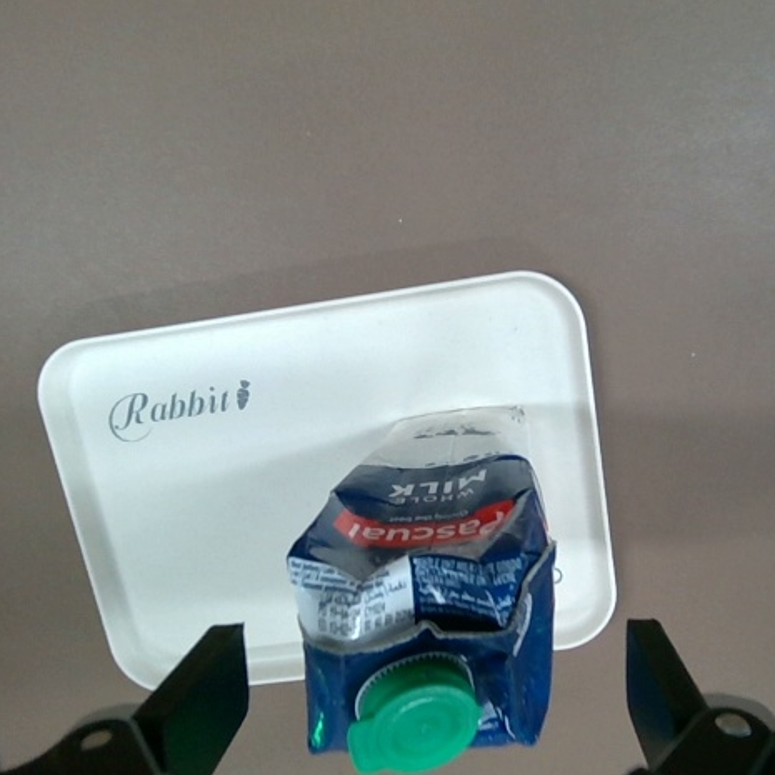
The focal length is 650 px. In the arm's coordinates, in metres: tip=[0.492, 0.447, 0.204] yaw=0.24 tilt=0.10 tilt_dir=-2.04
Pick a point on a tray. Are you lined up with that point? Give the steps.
Tray: at (202, 437)
Going straight down, the gripper lands at: (437, 627)
Error right in the picture ~ -0.157 m
Error up in the picture ~ -0.001 m
Picture right, in the arm's axes = (cos(yaw), sin(yaw)) = (cos(0.24), sin(0.24)) = (0.971, 0.238)
Picture up, in the arm's axes = (-sin(yaw), cos(yaw)) = (-0.238, 0.971)
Move = error right * picture right + error up * picture up = -0.157 * (0.971, 0.238) + (-0.001) * (-0.238, 0.971) = (-0.152, -0.038) m
Goal = tip + move = (0.492, 0.447) + (-0.152, -0.038) = (0.340, 0.409) m
Distance to move = sqrt((-0.152)**2 + (-0.038)**2) = 0.157 m
Lined up (within 0.02 m)? 0.157 >= 0.02, so no
